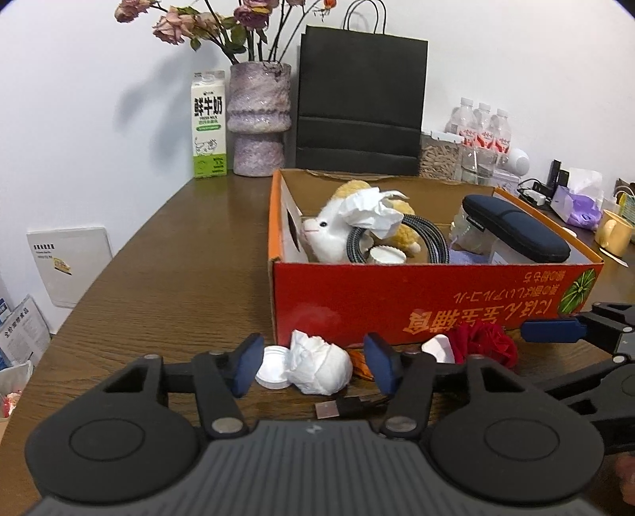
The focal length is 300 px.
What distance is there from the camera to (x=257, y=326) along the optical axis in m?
0.22

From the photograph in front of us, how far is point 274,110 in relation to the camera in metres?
0.51

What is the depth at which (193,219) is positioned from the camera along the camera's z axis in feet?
1.28

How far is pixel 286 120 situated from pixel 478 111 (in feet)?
1.63

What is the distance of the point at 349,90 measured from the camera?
0.51 metres

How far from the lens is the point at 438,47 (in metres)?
0.54

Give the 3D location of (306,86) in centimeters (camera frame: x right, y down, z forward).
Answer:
(-1.8, -34.8, 50.0)

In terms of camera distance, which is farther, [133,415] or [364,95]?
[364,95]

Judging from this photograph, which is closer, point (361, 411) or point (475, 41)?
point (361, 411)

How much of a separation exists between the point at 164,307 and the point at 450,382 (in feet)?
0.74

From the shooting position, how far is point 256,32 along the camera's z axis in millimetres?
405

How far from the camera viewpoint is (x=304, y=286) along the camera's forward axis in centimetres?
16.7

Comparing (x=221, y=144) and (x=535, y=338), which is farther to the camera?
(x=221, y=144)

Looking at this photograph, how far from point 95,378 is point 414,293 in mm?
226

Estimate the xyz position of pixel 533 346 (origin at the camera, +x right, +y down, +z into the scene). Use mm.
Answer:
(190, 70, 200)

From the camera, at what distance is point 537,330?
177 millimetres

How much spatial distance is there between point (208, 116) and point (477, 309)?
1.902 feet
